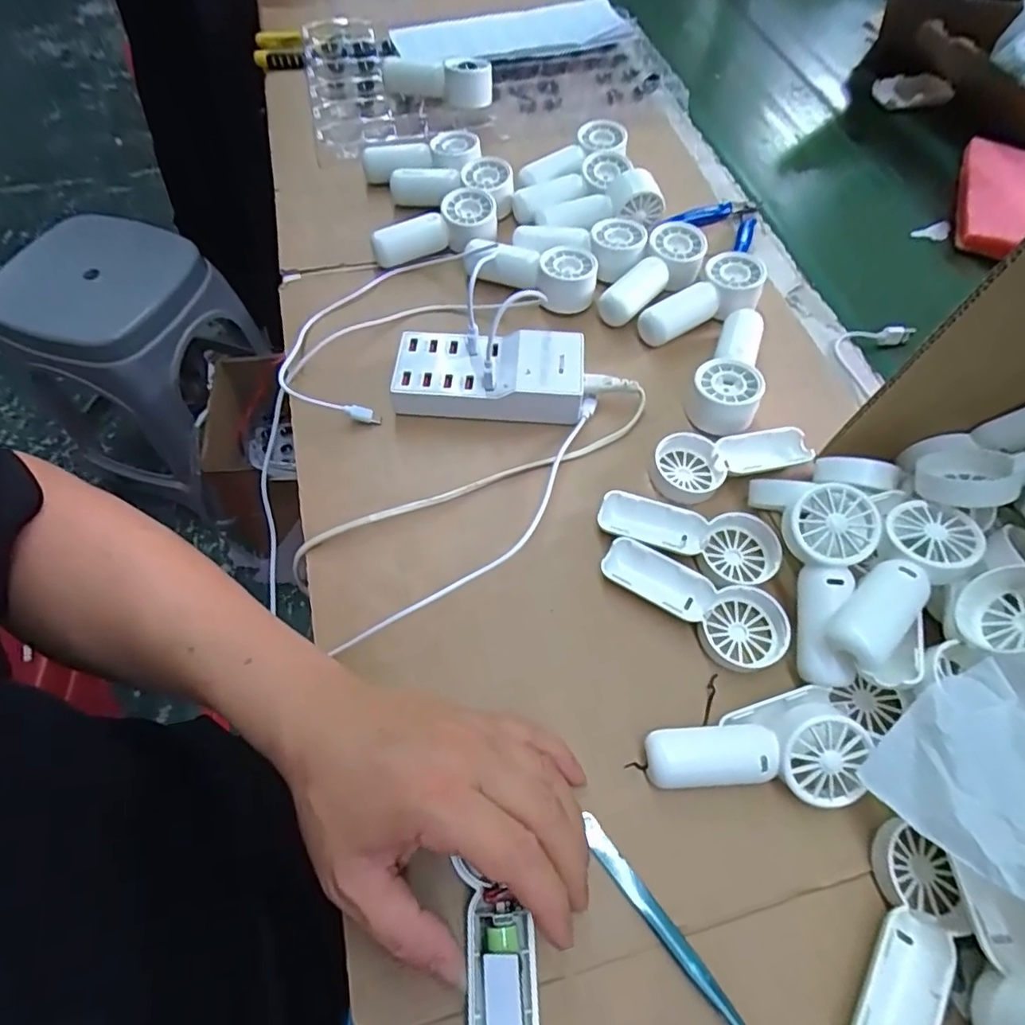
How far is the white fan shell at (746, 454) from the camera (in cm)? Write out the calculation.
Edge pixels: (650, 469), (812, 461)
Actual size: about 11.2 cm
Apparent size = sqrt((812 - 650)^2 + (469 - 461)^2) = 162 px
Focal length: about 570 px
Distance from the camera = focal length * actual size / apparent size = 570 * 11.2 / 162 = 39.4 cm
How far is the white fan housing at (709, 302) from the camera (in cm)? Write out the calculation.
Edge pixels: (637, 321), (766, 270)
Actual size: about 11.1 cm
Apparent size = sqrt((766 - 637)^2 + (321 - 270)^2) = 139 px
Distance from the camera = focal length * actual size / apparent size = 570 * 11.1 / 139 = 45.5 cm
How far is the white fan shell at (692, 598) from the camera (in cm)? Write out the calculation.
Edge pixels: (608, 548), (786, 653)
Actual size: about 12.3 cm
Apparent size = sqrt((786 - 608)^2 + (653 - 548)^2) = 207 px
Distance from the camera = focal length * actual size / apparent size = 570 * 12.3 / 207 = 33.9 cm
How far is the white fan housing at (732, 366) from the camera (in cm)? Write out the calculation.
Edge pixels: (758, 312), (707, 434)
Actual size: about 9.8 cm
Apparent size = sqrt((758 - 707)^2 + (434 - 312)^2) = 132 px
Distance from the camera = focal length * actual size / apparent size = 570 * 9.8 / 132 = 42.3 cm
